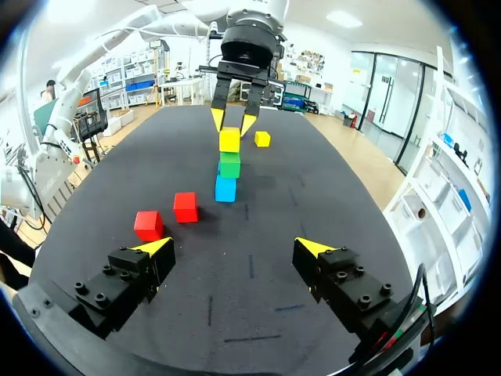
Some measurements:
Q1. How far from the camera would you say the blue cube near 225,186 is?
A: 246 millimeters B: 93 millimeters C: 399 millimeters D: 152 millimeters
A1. A

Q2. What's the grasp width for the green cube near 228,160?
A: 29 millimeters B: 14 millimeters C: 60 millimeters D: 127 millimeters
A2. A

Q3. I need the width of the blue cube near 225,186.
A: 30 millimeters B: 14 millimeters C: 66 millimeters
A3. A

